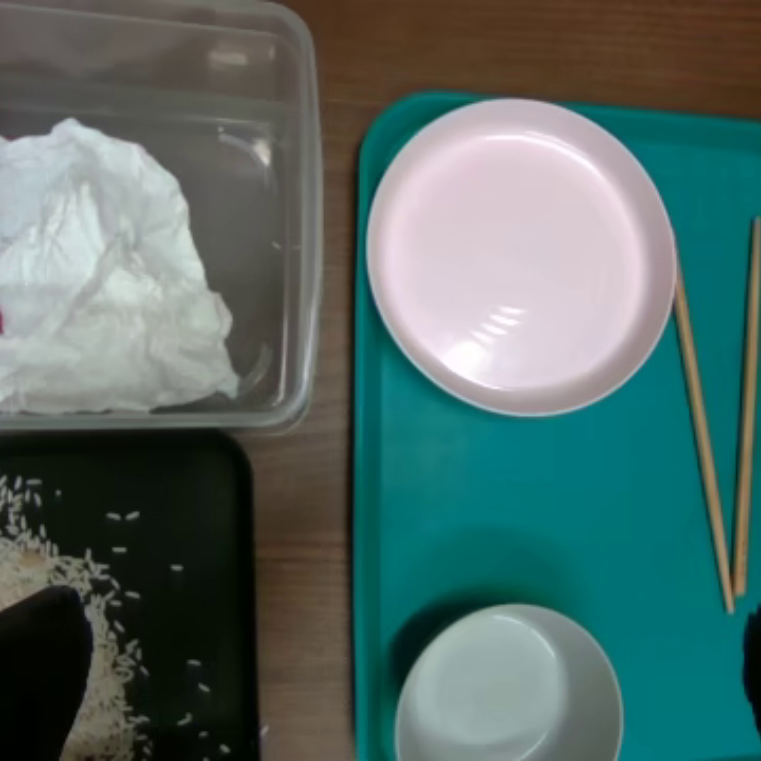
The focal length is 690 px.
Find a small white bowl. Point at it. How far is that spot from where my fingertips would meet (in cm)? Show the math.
Where the fingertips would meet: pixel (413, 626), depth ≈ 9.5 cm
Small white bowl: pixel (510, 696), depth ≈ 39.0 cm
Ahead = object depth - fingertip depth = 39.0 - 9.5 = 29.5 cm
Right of the fingertips ≈ 5.2 cm
Down from the fingertips ≈ 14.5 cm
Distance = √(ahead² + right² + down²) = √(29.5² + 5.2² + 14.5²) = 33.3 cm
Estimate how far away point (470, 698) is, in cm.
38.6
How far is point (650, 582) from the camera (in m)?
0.416
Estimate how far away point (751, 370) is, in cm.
43.8
